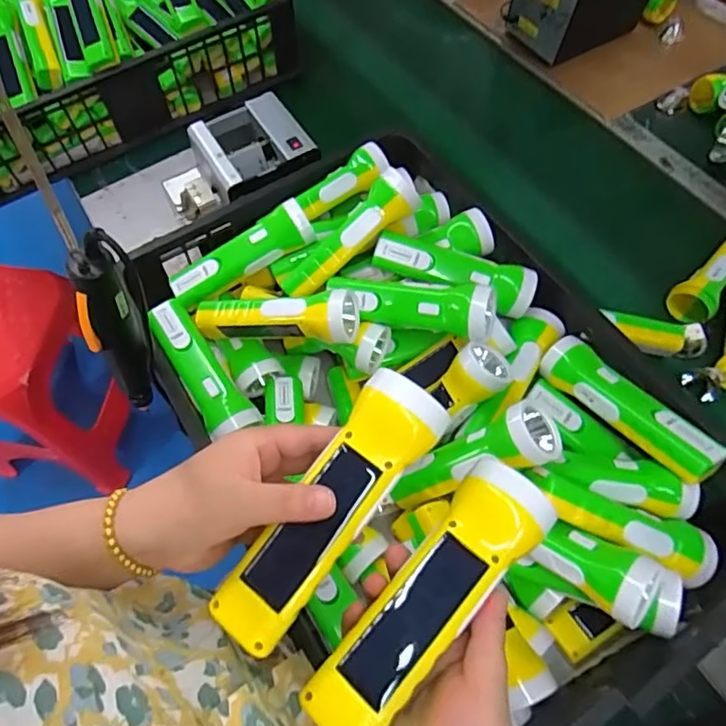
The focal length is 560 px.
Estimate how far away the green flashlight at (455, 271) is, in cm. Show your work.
Edge pixels: (373, 252), (535, 296)
True size ≈ 18.1 cm
Apparent size = √((535 − 373)² + (296 − 252)²) = 168 px
Depth = focal length × true size / apparent size = 560 × 18.1 / 168 = 60.3 cm
